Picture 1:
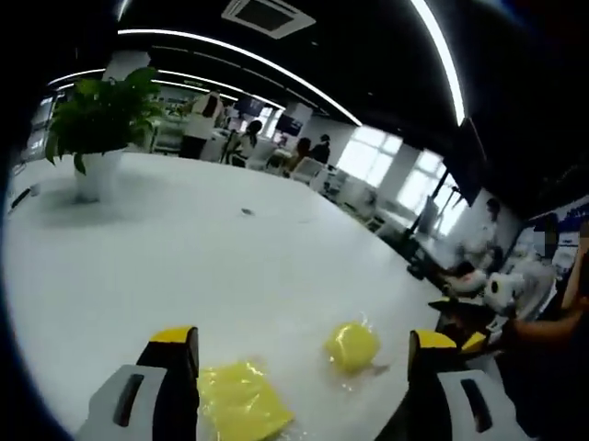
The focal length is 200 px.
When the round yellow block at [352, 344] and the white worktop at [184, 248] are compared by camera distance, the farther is the white worktop.
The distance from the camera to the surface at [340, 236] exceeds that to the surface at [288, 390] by 551 millimetres.
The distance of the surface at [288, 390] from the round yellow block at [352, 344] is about 111 millimetres.
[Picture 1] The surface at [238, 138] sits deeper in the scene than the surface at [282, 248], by 2033 millimetres.
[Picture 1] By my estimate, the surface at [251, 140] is 2372 millimetres from the camera.
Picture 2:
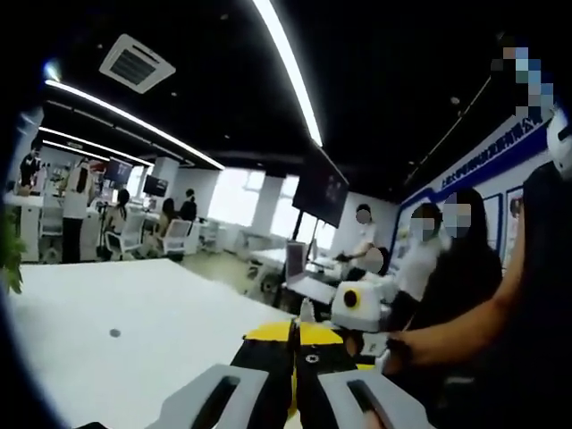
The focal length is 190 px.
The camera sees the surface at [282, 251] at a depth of 3119 millimetres.
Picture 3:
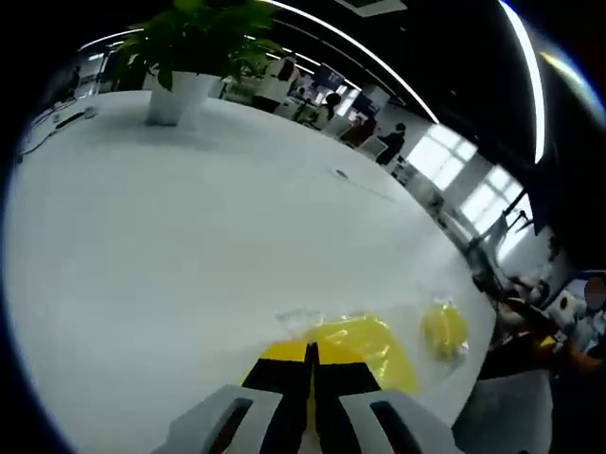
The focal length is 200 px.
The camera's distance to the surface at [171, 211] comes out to 165 millimetres.
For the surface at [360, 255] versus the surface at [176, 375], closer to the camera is the surface at [176, 375].
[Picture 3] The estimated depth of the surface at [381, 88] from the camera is 4156 millimetres.
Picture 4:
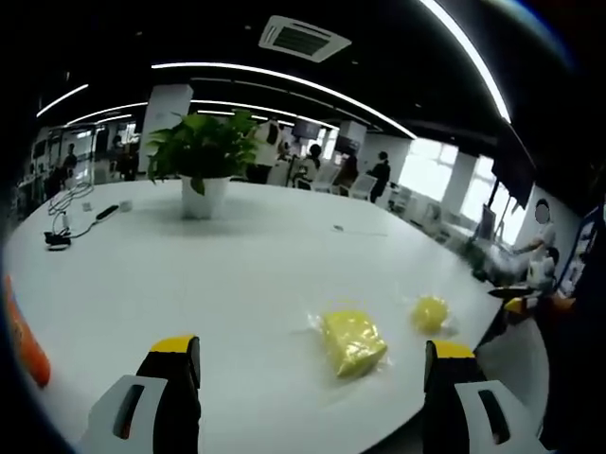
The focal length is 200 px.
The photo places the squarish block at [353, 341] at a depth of 237 millimetres.
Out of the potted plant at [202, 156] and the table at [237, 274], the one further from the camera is the potted plant.
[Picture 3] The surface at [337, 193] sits 410 millimetres from the camera.
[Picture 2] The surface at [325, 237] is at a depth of 4313 millimetres.
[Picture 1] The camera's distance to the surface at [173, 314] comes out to 197 millimetres.
